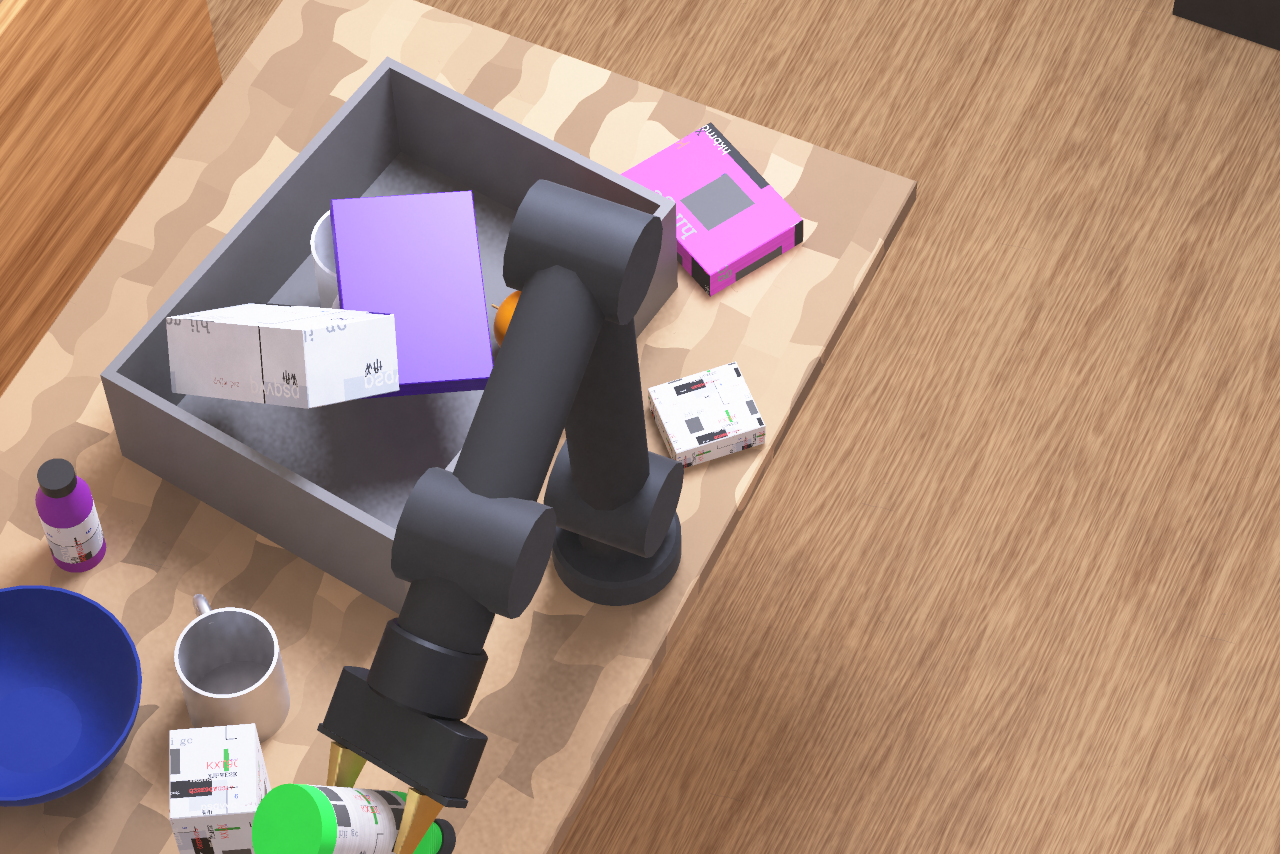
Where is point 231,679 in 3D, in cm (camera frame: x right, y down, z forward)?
(-33.0, 20.4, 269.1)

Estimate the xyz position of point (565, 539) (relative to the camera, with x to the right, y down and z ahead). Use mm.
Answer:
(-61, 92, 2721)

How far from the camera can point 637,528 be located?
2635 mm

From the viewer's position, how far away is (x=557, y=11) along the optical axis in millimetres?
4025

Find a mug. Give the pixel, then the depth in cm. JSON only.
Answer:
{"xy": [232, 670], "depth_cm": 269.5}

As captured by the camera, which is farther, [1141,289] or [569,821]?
[1141,289]

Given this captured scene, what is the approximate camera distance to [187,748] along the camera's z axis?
244.9 centimetres

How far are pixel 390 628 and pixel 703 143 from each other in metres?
0.797

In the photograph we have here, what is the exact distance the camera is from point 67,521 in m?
2.690

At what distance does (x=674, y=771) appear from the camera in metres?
3.446

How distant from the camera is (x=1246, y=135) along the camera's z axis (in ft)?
12.777

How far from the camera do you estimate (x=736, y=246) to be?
2887mm

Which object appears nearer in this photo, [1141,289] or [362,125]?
[362,125]

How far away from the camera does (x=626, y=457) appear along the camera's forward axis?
257.3 cm

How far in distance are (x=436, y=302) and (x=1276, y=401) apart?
50.68 inches

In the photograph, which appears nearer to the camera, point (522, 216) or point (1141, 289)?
point (522, 216)

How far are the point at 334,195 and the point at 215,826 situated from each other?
0.693 m

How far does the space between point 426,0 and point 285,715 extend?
156.0 centimetres
